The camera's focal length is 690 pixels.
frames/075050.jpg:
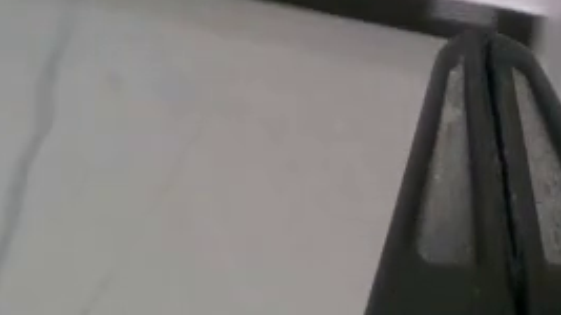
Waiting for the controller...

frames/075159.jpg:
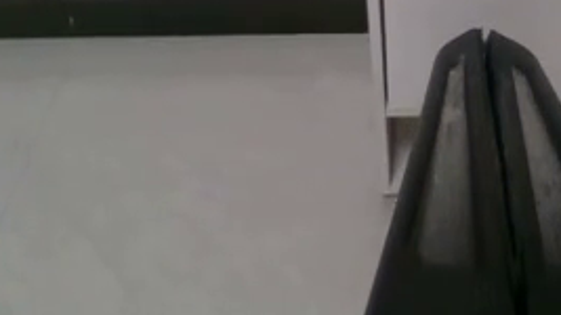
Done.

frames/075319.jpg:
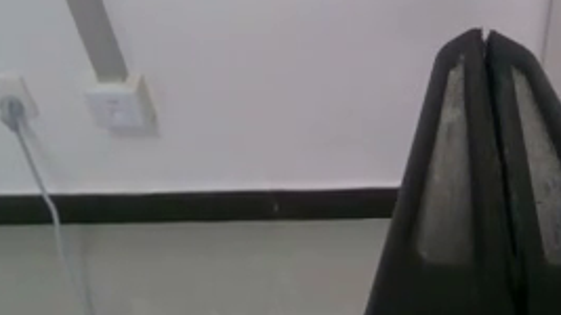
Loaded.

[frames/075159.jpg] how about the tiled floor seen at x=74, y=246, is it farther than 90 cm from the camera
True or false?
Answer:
False.
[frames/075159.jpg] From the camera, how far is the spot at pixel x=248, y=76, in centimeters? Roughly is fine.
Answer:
Roughly 73 cm.
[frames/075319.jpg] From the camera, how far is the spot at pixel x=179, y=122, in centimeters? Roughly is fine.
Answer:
Roughly 86 cm.
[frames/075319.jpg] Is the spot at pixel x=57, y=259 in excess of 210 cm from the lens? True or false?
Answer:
False.
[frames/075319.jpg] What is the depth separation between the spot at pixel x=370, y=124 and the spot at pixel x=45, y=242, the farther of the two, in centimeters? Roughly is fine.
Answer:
Roughly 16 cm.
